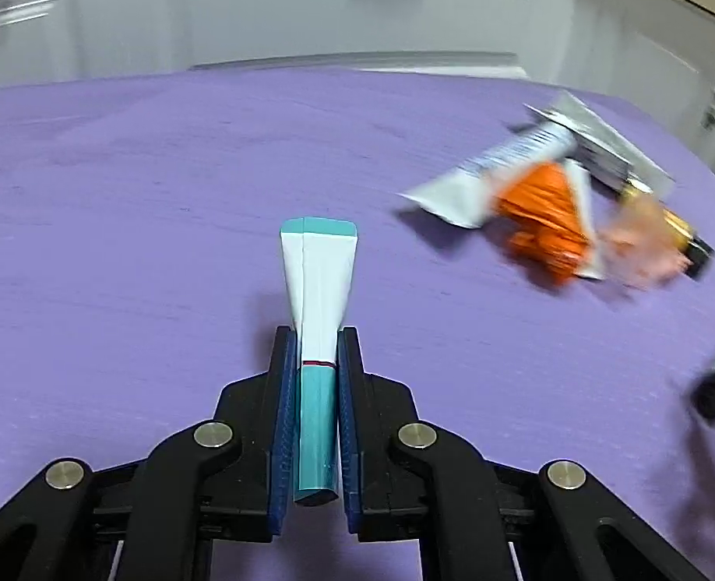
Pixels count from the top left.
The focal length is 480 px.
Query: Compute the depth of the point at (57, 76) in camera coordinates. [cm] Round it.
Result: 52 cm
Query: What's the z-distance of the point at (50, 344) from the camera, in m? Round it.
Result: 0.17 m
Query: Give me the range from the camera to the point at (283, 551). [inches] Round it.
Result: 5 in
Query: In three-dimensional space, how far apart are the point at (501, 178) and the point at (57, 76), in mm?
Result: 605 mm
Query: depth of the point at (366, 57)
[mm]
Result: 698 mm
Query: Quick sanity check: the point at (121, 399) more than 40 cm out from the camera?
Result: No
